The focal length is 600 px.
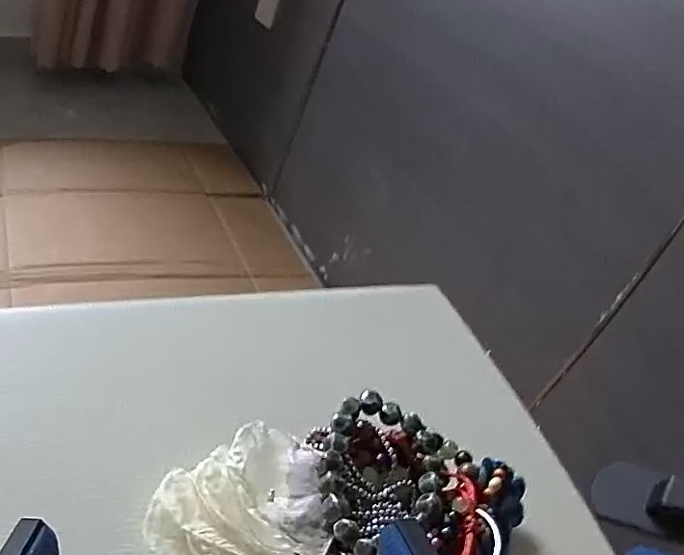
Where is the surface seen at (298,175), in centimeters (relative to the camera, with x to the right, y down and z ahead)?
(-8.2, -20.4, 117.8)

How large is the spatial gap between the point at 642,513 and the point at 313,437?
0.449 ft

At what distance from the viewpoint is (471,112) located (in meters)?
0.811

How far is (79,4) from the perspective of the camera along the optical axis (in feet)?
4.238

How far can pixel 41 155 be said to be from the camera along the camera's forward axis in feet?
3.702

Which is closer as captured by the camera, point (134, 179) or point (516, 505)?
point (516, 505)

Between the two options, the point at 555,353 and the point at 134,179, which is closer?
the point at 555,353

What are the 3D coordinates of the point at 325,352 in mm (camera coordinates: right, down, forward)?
(-8, 37, 296)

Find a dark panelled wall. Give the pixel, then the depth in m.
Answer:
(596, 40), 0.635 m

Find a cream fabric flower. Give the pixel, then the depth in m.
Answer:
[230, 551], 0.175 m

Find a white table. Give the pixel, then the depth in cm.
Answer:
(114, 378), 23.2 cm

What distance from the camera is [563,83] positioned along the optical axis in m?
0.682

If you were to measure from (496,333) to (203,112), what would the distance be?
109.3 centimetres

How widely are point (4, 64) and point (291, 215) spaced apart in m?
0.972

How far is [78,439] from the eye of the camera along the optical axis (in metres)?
0.203

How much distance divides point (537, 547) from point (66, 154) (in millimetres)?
1199

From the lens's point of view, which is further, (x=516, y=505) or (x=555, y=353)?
(x=555, y=353)

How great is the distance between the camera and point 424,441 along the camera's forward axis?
232mm

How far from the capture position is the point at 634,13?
1.923 feet

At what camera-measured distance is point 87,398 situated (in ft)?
0.718
